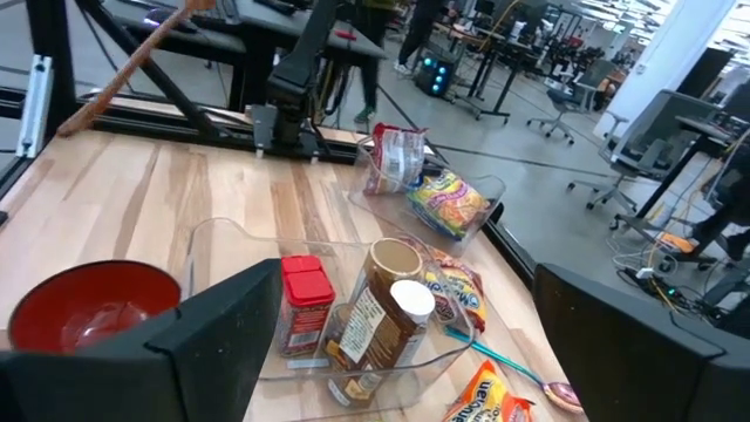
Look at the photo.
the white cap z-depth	371 millimetres
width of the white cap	44 millimetres
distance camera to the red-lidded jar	369 millimetres
